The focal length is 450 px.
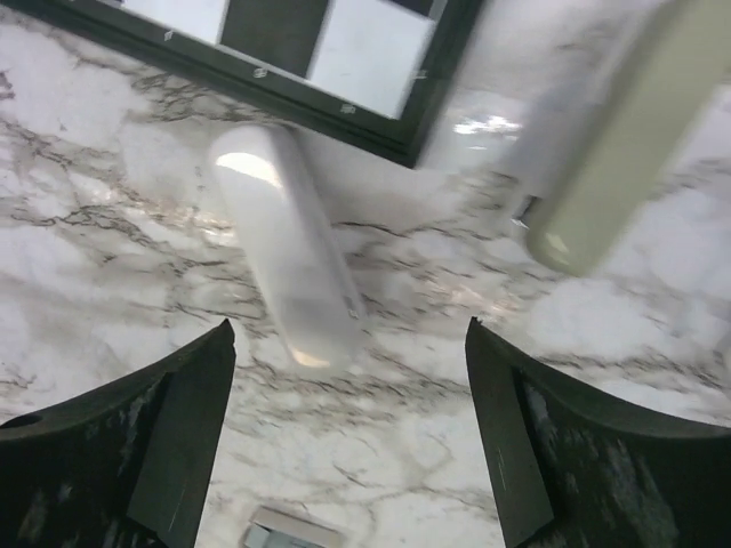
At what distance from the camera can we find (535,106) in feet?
0.617

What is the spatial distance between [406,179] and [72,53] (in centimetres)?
15.1

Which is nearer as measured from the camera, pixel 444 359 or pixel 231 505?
pixel 444 359

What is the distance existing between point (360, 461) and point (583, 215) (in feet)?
0.618

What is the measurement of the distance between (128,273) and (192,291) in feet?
0.108

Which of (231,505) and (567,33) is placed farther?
(231,505)

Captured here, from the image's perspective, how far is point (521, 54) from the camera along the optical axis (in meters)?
0.181

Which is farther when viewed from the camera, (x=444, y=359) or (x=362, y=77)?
(x=444, y=359)

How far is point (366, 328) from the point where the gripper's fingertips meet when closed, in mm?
82

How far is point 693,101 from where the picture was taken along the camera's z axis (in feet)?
0.479

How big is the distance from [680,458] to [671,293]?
8.09 inches

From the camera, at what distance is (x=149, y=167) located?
0.203m

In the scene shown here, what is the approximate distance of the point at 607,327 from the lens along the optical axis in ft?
0.741

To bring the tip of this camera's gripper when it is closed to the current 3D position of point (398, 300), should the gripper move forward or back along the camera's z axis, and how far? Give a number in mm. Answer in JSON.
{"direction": "forward", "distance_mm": 75}

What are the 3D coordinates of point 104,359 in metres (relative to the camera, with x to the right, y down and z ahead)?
(-0.145, 0.045, 0.244)

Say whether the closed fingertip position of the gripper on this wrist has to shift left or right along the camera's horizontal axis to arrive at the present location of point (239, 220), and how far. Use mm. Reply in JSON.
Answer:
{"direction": "left", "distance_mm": 43}

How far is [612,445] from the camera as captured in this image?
0.061m

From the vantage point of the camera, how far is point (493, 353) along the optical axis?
0.384 feet

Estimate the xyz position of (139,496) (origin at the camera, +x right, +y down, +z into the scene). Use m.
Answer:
(-0.045, 0.043, 0.087)

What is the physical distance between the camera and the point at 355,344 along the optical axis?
0.596 ft

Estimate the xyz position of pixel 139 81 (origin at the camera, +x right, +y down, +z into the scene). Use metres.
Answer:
(-0.098, -0.083, 0.189)

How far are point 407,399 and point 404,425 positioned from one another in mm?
18

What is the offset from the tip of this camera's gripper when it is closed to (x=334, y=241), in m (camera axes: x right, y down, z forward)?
(-0.010, -0.035, 0.055)

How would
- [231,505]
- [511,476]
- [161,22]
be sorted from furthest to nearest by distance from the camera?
[231,505]
[161,22]
[511,476]

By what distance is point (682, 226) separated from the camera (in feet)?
0.673

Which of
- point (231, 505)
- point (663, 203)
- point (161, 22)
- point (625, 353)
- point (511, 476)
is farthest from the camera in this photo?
point (231, 505)

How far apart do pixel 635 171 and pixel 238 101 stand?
0.157 metres
